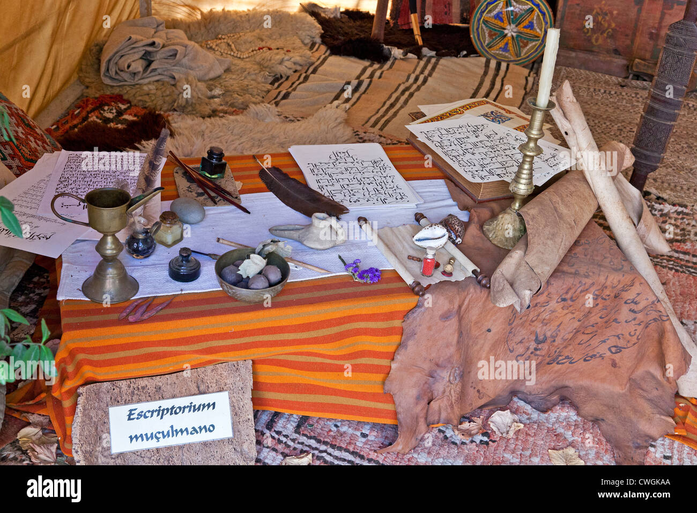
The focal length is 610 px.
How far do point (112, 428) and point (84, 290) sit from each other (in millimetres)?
335

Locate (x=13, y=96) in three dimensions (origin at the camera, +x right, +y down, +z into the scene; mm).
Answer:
(-1702, -811, 3107)

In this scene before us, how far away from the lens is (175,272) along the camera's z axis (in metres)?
1.47

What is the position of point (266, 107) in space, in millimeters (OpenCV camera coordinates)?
(-471, -854, 3496)

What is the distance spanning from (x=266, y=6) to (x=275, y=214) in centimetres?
382

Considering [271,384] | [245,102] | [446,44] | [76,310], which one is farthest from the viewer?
[446,44]

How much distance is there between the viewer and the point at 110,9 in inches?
160

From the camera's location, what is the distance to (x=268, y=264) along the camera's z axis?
1.47m

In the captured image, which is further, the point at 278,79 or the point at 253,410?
the point at 278,79

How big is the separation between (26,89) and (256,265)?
2437 millimetres

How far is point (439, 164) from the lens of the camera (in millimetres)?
2084

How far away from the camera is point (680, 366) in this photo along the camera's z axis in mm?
1735

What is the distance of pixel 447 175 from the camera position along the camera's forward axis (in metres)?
2.04

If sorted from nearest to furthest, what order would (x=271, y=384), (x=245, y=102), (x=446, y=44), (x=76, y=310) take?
(x=76, y=310) → (x=271, y=384) → (x=245, y=102) → (x=446, y=44)

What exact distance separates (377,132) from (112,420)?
7.49 feet

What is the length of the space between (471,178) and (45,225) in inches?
49.2

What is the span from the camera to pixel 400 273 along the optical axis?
1574 mm

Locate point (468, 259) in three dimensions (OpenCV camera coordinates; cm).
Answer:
(32, 1, 164)

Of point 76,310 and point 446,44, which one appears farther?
point 446,44

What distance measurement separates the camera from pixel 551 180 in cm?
200

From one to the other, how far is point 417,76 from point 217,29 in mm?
1641

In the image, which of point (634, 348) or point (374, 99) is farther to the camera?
point (374, 99)

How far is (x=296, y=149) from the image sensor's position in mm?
2137
